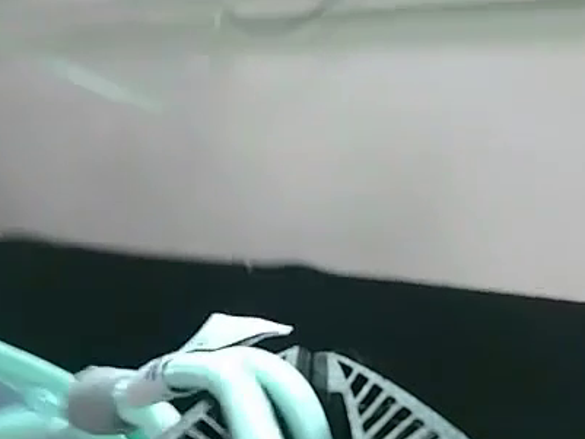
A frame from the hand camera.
Query: The surface at column 549, row 94 and the surface at column 447, row 283: which is further from the camera?
Result: The surface at column 447, row 283.
Query: The surface at column 541, row 336 and the surface at column 29, row 234: which is further from the camera?
Result: The surface at column 29, row 234.
Query: The surface at column 82, row 206 and the surface at column 407, row 166: which is further from the camera?
Result: The surface at column 82, row 206.
Query: Quick one: depth of the surface at column 150, row 130?
Result: 53.5 centimeters.
Query: Give the 3D distance separating the surface at column 82, row 206 and the surface at column 29, row 234.
Result: 9.3 centimeters.
Query: Estimate the true distance between the surface at column 549, row 94 and the surface at column 447, row 283.
Result: 18.0 centimeters.
